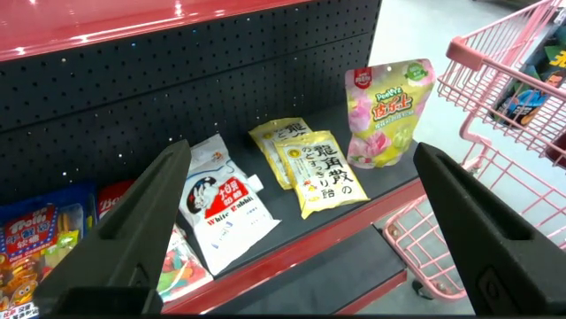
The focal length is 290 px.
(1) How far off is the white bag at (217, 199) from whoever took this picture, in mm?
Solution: Around 488 mm.
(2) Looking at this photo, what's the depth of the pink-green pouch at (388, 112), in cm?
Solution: That's 52.4 cm.
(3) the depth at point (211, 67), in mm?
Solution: 530 mm, roughly.
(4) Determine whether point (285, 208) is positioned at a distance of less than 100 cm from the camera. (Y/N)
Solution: Y
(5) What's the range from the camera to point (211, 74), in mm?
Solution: I'd estimate 539 mm.
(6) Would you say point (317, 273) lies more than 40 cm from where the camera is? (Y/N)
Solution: Y
